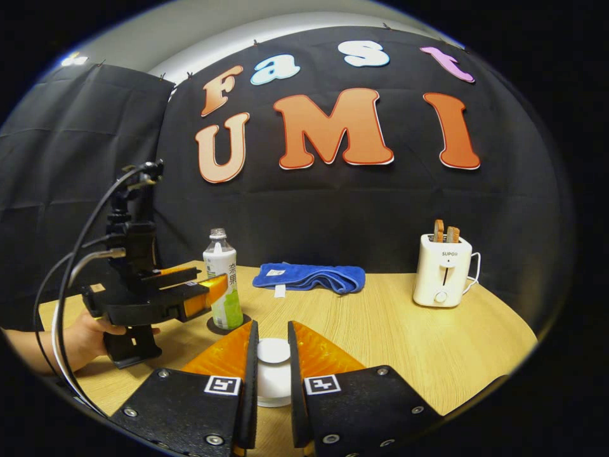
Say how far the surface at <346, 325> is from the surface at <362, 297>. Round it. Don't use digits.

Thirteen centimetres

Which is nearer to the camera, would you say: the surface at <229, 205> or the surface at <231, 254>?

The surface at <231, 254>

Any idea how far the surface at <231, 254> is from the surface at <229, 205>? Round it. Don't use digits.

Forty-six centimetres

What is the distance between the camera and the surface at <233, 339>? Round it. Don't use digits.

Eleven centimetres

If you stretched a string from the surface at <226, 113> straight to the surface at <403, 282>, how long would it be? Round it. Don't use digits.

Ninety-six centimetres

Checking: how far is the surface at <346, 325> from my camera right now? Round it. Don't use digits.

Thirty-three centimetres

